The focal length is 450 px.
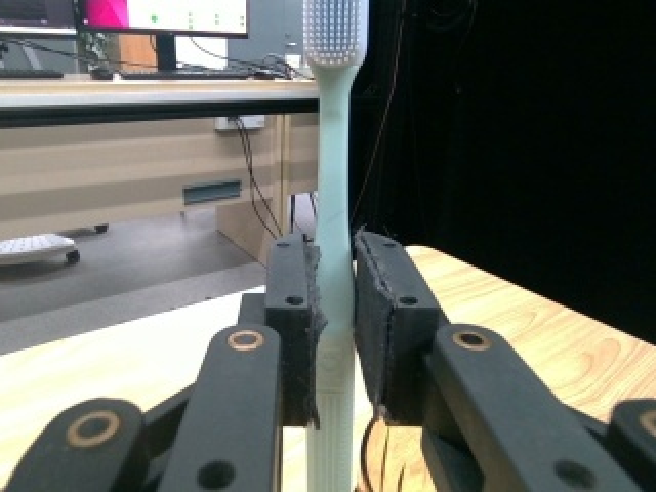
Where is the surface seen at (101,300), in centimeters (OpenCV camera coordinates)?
(-80.9, 19.4, 152.0)

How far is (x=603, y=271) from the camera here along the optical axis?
112.2 cm

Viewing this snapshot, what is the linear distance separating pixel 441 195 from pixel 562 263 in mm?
429

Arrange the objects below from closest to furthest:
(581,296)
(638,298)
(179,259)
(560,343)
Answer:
1. (560,343)
2. (638,298)
3. (581,296)
4. (179,259)

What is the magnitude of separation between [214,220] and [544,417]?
2.332 m

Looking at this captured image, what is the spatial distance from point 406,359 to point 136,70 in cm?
172.6

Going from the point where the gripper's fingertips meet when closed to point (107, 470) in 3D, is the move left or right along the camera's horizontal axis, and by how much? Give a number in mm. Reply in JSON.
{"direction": "left", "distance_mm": 24}

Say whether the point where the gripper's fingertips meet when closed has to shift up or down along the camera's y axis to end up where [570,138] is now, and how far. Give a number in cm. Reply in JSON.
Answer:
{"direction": "up", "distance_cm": 26.7}

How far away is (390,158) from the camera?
1492mm

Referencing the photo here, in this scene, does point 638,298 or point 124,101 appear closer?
point 124,101

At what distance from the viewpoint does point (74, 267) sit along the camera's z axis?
68.29 inches

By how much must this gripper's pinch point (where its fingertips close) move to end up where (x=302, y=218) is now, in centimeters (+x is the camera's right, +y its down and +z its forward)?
(-11.0, -12.5, 177.4)

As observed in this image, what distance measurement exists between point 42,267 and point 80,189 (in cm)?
67.6

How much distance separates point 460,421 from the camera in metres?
0.065

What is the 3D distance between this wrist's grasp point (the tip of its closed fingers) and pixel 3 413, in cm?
28.9

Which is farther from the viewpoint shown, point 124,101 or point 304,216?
point 304,216

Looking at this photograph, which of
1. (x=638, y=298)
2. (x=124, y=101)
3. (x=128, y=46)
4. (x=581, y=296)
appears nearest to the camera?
(x=124, y=101)

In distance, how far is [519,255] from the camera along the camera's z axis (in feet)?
4.268

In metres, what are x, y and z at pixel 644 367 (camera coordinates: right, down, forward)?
(0.251, 0.097, 0.375)

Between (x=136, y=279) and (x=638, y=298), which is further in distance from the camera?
(x=136, y=279)

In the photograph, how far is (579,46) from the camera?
1.072 m

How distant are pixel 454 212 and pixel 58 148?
47.45 inches

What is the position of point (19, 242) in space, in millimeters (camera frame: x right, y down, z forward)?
(-1222, -12, 1652)

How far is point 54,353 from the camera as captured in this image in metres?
0.335

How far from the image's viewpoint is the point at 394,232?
1614 mm

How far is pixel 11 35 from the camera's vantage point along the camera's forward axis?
1.337 metres

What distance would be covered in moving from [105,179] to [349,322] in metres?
1.390
